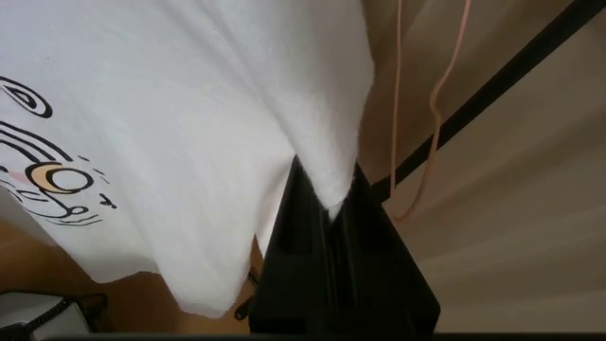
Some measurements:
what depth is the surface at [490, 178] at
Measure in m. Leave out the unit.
0.634

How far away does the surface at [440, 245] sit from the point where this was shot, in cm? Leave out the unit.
83.6

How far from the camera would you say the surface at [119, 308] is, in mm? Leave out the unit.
991

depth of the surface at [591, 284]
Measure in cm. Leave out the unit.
57.6

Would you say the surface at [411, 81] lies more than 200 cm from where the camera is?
Nope.

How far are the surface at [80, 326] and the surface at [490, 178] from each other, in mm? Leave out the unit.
1023

